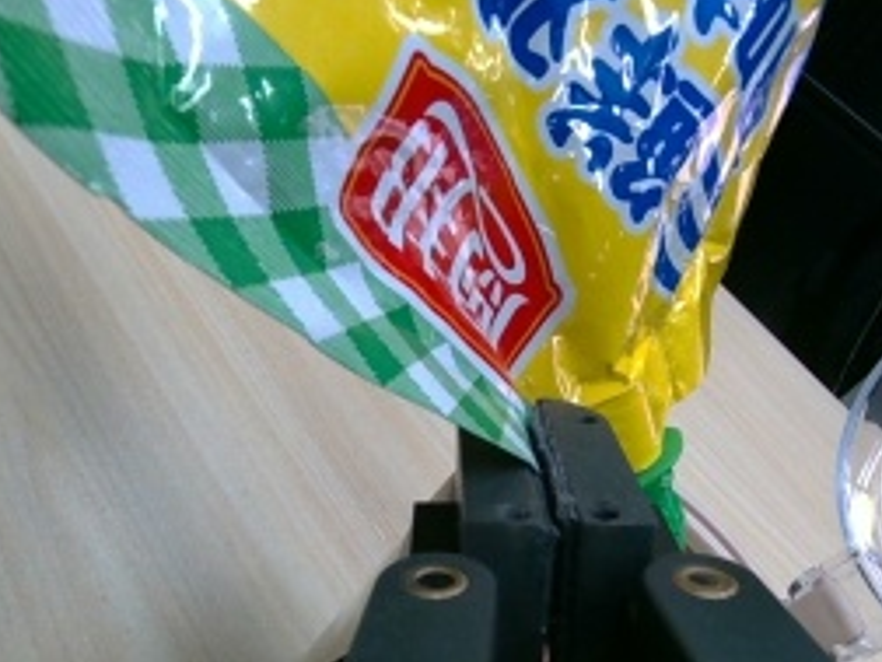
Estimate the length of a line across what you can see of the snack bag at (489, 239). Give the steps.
True size ≈ 4.0 cm
Edge pixels: (373, 131), (557, 302)
Size in pixels = √((557 − 373)² + (302 − 131)²) = 251 px
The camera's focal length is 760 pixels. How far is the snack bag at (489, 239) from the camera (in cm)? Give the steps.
Distance from the camera = focal length × true size ÷ size in pixels = 760 × 4.0 ÷ 251 = 12.1 cm
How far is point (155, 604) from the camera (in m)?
0.185
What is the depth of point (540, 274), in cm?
12.2
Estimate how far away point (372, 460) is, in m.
0.258
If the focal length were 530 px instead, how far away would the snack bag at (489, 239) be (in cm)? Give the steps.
Distance from the camera = focal length × true size ÷ size in pixels = 530 × 4.0 ÷ 251 = 8.4 cm
